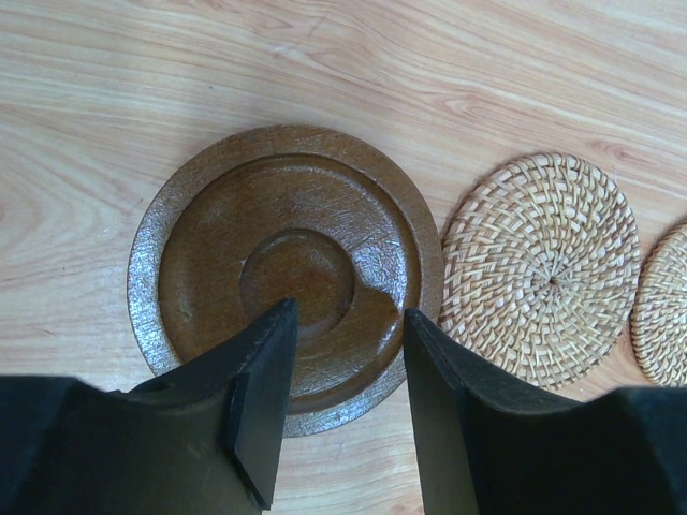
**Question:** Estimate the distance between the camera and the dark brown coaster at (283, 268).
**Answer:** About 147 millimeters from the camera.

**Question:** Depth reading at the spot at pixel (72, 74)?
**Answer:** 125 millimeters or so.

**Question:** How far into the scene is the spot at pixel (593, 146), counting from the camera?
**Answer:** Somewhere near 185 millimeters.

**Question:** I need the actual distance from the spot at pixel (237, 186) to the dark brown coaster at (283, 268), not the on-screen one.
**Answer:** roughly 32 millimeters

